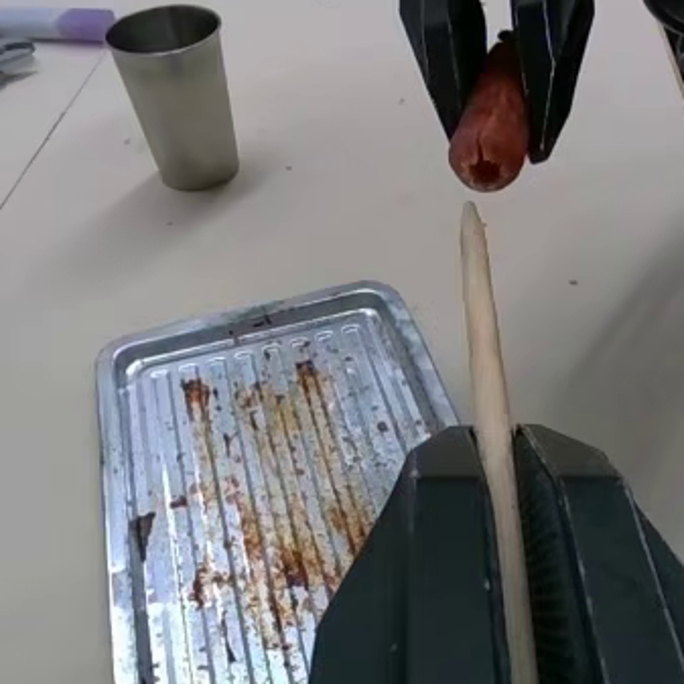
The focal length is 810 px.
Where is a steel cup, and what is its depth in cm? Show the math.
Position in the image: (177, 94)
Opposite edges: (160, 6), (184, 189)
Span in pixels = sqrt((184 - 160)**2 + (189 - 6)**2) = 185 px
Actual span ~ 9.4 cm
Distance = focal length * actual span / span in pixels = 810 * 9.4 / 185 = 41.2 cm
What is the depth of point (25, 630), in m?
0.270
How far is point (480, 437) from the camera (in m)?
0.094
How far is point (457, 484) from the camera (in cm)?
7.7
